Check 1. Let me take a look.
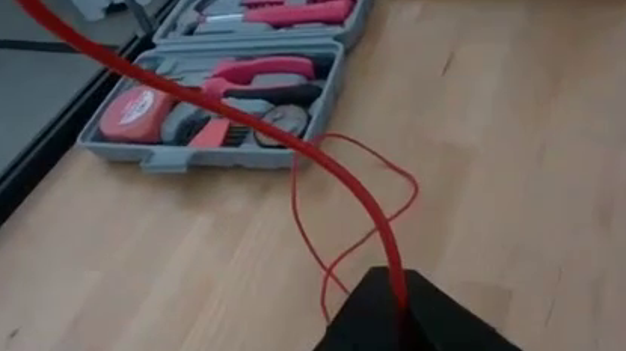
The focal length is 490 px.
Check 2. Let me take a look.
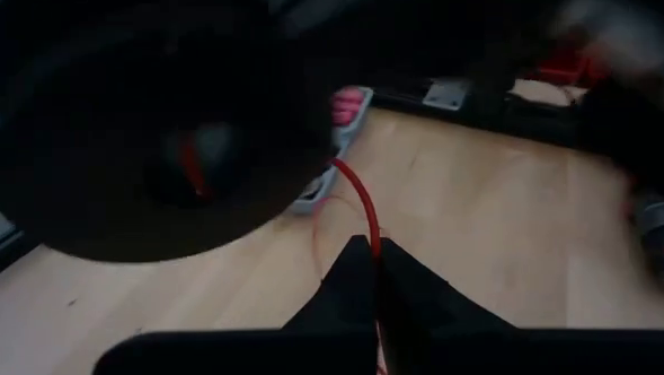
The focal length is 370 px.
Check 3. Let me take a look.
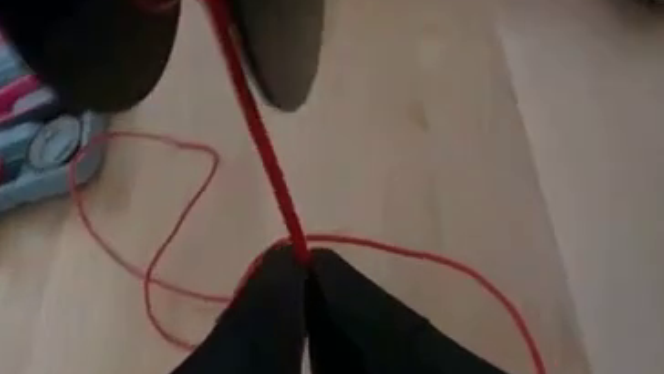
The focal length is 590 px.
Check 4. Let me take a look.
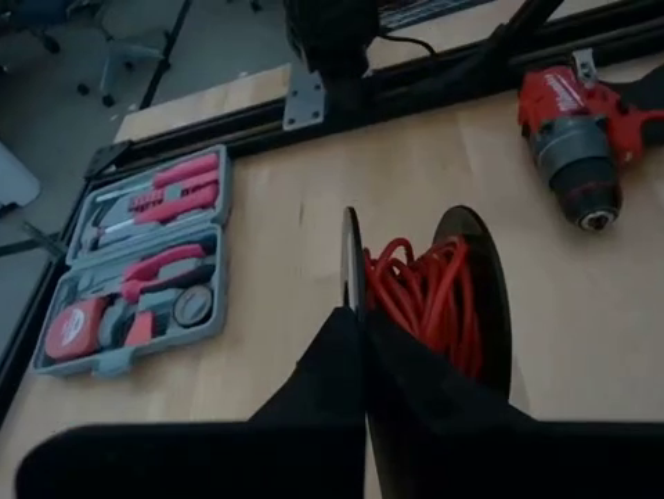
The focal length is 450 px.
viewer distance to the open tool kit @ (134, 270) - 45.3 centimetres.
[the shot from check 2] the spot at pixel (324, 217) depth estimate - 37.9 centimetres.
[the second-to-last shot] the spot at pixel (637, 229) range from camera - 25.3 centimetres.
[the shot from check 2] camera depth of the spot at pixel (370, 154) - 45.9 centimetres.
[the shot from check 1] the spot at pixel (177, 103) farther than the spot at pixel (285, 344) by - 15.1 centimetres.
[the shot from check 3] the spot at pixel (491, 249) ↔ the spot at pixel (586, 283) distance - 3.7 centimetres.
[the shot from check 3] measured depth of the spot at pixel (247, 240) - 29.7 centimetres.
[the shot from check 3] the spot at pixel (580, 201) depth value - 26.5 centimetres.
